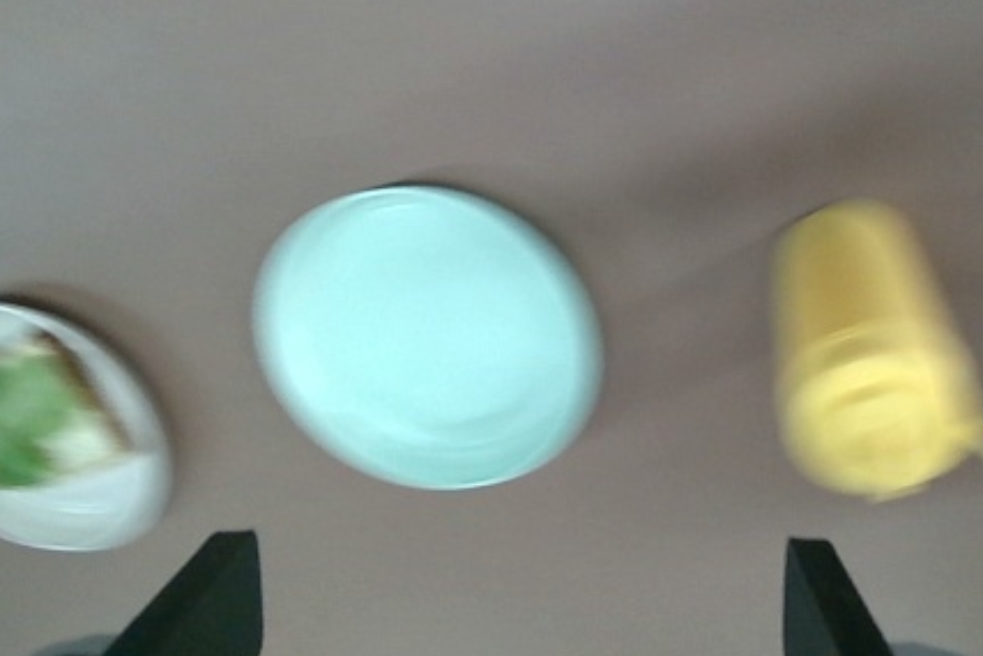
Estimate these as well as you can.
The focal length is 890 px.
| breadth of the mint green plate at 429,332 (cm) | 20.8 |
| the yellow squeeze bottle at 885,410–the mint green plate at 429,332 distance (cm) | 29.7 |
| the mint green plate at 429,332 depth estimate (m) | 0.541 |
